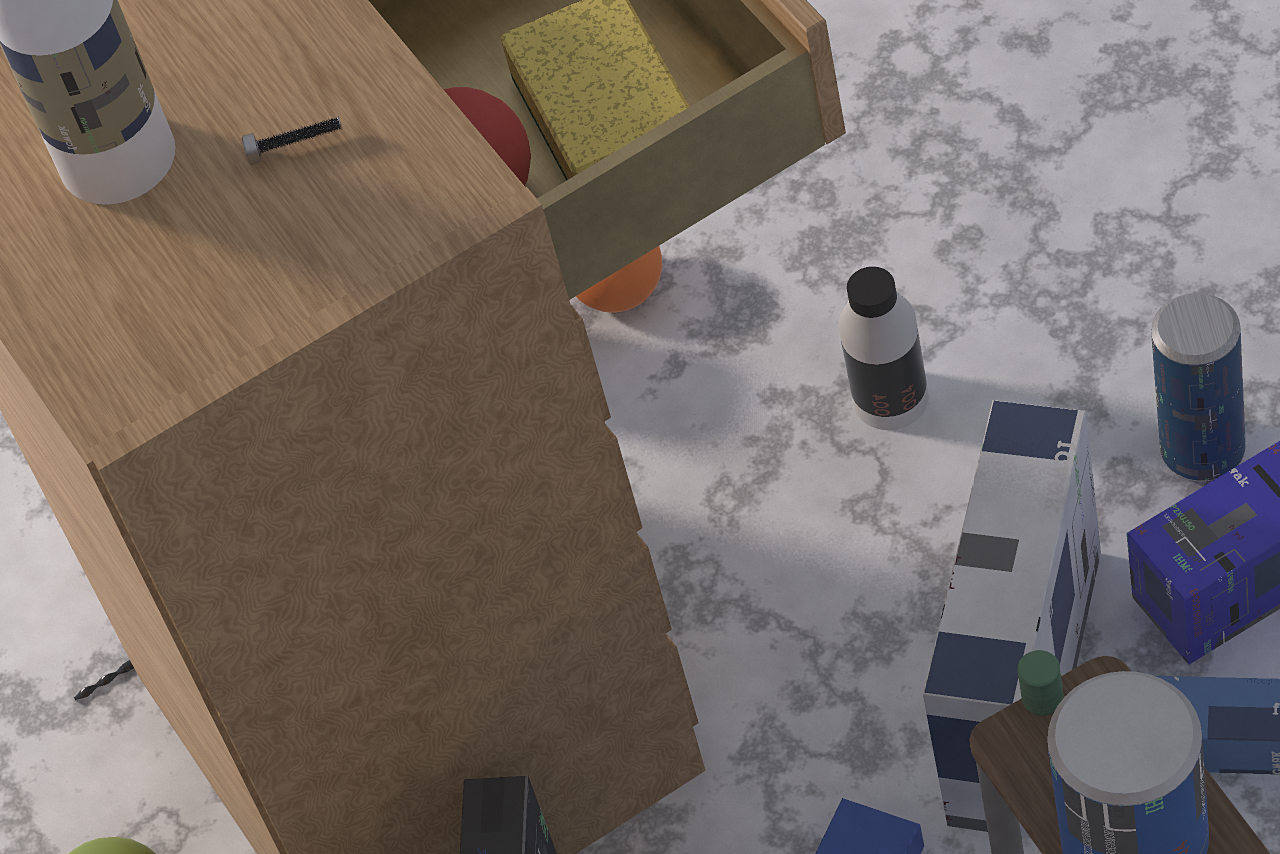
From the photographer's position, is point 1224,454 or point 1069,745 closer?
point 1069,745

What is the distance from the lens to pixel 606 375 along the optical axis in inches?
96.39

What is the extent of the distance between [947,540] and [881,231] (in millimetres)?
251

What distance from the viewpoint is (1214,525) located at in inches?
87.44

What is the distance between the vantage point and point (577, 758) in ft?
7.138

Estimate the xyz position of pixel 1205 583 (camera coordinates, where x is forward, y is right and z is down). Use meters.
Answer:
(2.199, 0.334, 0.092)

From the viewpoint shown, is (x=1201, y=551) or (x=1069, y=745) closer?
(x=1069, y=745)

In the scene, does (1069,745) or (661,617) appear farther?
(661,617)

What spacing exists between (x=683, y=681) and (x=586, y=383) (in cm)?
34.6

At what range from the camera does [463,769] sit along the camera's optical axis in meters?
2.115

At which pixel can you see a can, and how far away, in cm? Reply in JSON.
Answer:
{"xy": [1199, 386], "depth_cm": 224.0}

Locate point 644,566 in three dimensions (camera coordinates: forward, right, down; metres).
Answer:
(2.078, 0.003, 0.078)

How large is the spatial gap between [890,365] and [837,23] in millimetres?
354

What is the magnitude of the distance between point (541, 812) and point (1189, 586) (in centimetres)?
40.9

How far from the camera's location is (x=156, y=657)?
209.9 centimetres

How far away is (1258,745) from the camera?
217.8 centimetres

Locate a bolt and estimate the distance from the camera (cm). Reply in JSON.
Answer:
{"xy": [286, 139], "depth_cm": 185.0}

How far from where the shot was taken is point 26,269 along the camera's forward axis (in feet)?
6.040

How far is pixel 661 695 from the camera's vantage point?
2180mm
